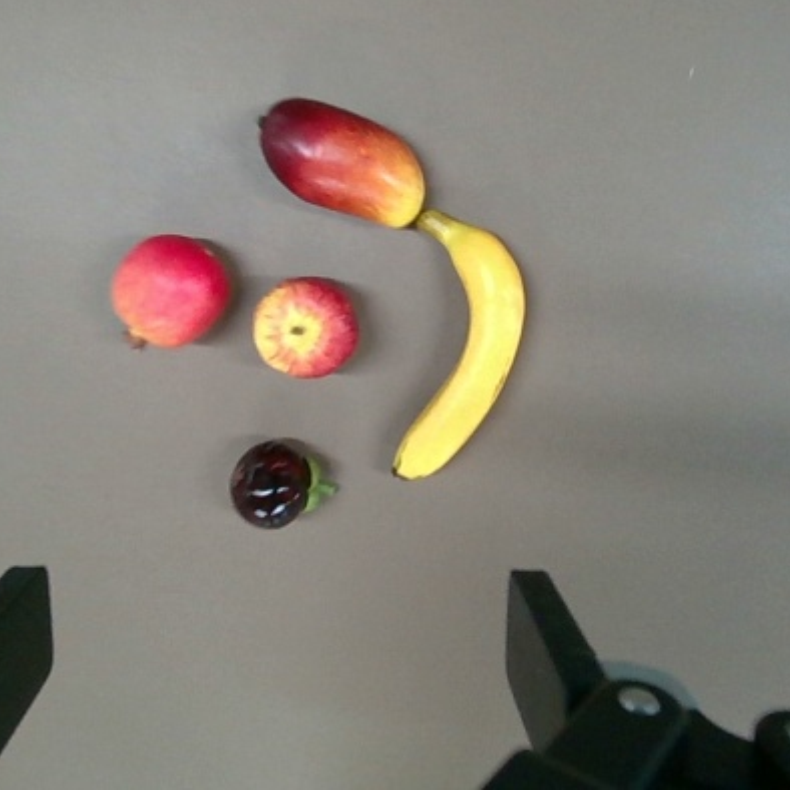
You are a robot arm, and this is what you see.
**Looking at the wrist feed, should the fingers be moved up or down to point at the banana at 480,339?**
up

**Must the end effector translate rightward to align with the banana at 480,339? Yes or no?**
yes

**Tell me the along-axis distance from the gripper's tips to the banana at 480,339. Give it in inches. Round it.**
14

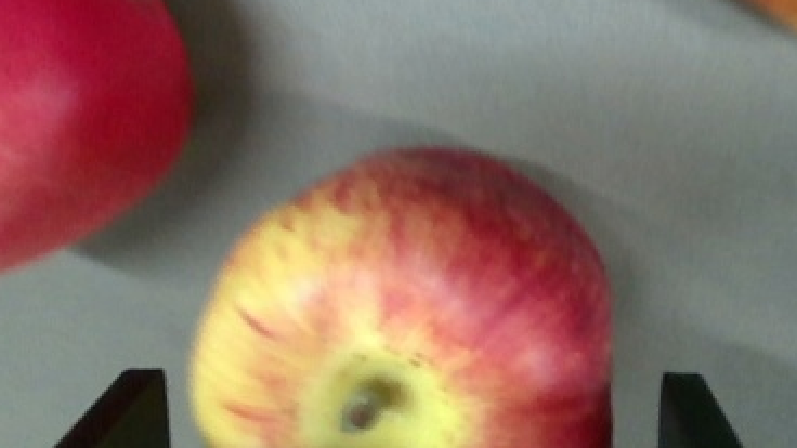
**Looking at the wrist feed, should the fingers be moved up or down to point at the apple at 401,401?**
up

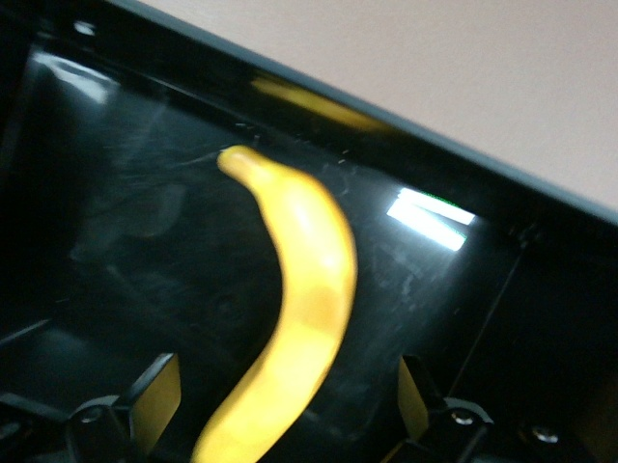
**Looking at the wrist feed, should the fingers be moved up or down to point at the banana at 298,308?**
up

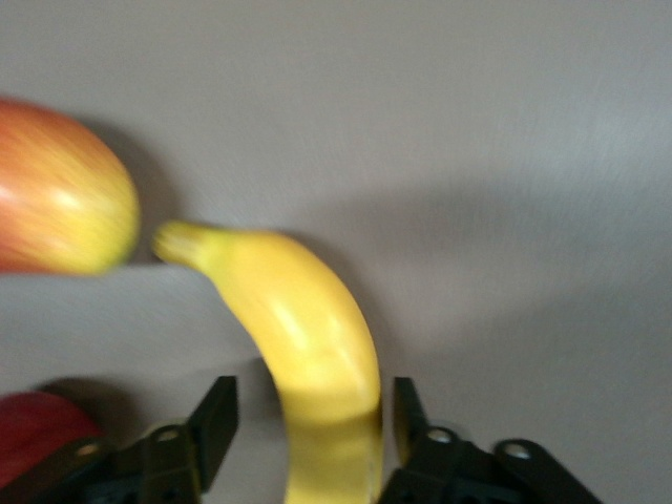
**Looking at the wrist feed, should the fingers be moved up or down to point at the banana at 310,341?**
up

